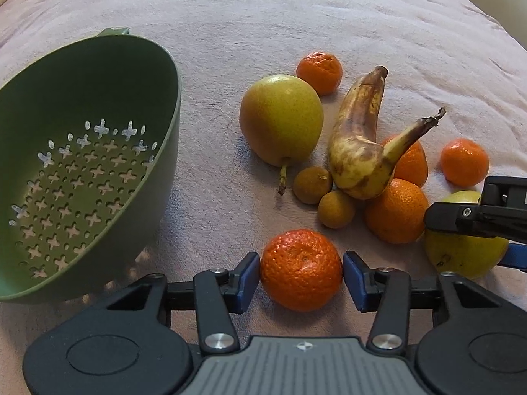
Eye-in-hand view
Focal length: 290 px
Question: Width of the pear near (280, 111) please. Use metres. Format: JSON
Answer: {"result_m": 0.060}

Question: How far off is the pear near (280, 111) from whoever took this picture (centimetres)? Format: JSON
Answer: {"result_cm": 18.6}

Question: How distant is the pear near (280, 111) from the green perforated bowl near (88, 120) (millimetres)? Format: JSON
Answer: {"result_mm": 177}

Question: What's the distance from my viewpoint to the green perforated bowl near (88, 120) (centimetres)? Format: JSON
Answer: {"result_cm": 19.7}

